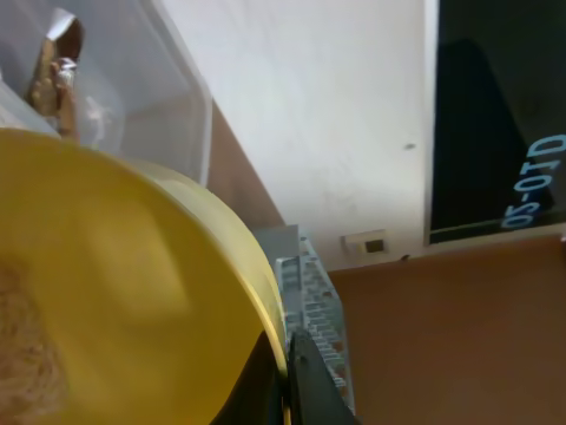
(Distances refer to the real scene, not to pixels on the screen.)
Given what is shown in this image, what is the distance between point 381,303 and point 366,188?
458 mm

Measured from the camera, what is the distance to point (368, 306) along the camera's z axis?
3.974 ft

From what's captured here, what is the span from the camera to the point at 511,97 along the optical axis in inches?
27.85

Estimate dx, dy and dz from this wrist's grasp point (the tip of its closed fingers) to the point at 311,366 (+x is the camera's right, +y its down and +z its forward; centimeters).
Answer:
(0.5, -0.5, -2.3)

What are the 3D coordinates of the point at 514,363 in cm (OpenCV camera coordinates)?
(61.7, 40.0, 99.9)

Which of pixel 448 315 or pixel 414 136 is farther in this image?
pixel 448 315

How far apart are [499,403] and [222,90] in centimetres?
100.1

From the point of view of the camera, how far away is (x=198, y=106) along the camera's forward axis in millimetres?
356

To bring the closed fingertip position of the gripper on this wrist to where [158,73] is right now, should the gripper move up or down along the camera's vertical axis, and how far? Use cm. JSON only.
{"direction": "up", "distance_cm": 15.8}

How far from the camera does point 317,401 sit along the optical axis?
60 mm

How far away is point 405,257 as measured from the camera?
1247 millimetres

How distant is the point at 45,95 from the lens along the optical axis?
27.0cm

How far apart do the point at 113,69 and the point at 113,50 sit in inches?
0.81

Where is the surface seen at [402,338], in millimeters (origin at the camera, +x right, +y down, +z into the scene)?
(354, 371, 1122)

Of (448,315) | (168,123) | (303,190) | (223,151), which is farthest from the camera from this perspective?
(448,315)

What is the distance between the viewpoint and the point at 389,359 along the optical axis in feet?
3.61

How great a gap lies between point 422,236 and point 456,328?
28.1 centimetres

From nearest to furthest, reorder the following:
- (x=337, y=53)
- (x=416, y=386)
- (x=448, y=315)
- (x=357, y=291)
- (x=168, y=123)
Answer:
(x=168, y=123) → (x=337, y=53) → (x=416, y=386) → (x=448, y=315) → (x=357, y=291)

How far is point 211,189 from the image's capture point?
23.36 inches

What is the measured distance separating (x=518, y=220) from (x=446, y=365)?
18.10 inches

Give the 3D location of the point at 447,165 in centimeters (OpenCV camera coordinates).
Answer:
(37.7, -10.7, 86.8)

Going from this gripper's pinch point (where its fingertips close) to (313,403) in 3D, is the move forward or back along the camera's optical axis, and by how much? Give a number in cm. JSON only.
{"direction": "back", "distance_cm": 3.5}

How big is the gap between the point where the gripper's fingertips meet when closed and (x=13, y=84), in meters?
0.29

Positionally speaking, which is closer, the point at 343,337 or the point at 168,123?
the point at 168,123

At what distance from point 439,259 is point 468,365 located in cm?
33.0

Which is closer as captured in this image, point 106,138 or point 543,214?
point 106,138

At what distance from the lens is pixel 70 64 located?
0.946 feet
